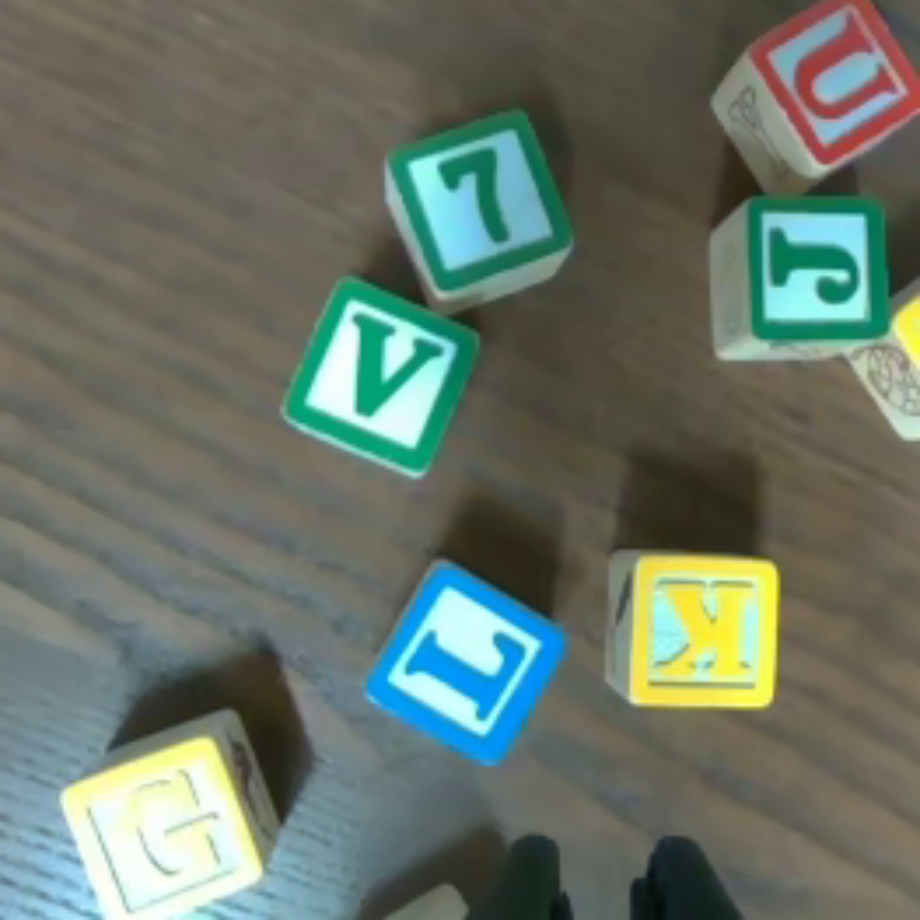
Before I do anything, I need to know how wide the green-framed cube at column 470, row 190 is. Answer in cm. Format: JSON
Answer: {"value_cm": 3.1}
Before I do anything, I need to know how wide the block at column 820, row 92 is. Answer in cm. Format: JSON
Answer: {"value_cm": 3.9}
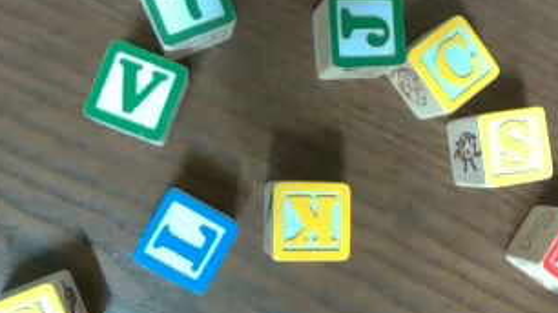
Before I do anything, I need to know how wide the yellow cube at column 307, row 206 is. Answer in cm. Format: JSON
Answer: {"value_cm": 3.3}
